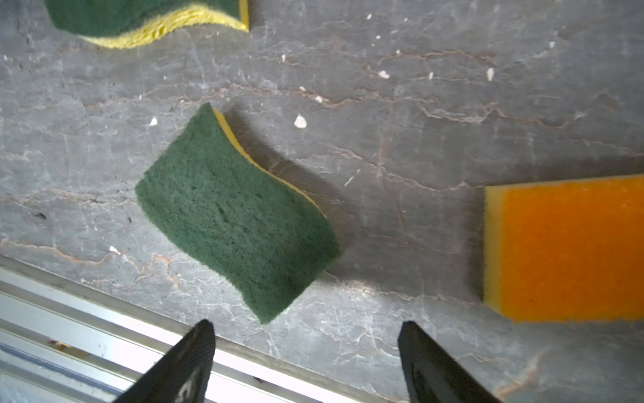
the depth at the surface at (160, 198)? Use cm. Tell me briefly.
About 13.3 cm from the camera.
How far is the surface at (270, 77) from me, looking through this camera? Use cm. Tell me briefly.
13.9 cm.
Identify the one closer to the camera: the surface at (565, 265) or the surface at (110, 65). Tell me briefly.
The surface at (565, 265) is closest.
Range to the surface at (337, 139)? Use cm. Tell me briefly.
Roughly 14.1 cm.
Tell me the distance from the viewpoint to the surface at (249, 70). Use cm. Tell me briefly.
14.0 cm or so.
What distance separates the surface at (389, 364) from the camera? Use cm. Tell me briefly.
15.5 cm, roughly.
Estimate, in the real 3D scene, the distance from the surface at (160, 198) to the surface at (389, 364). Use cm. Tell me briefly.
18.0 cm or so.
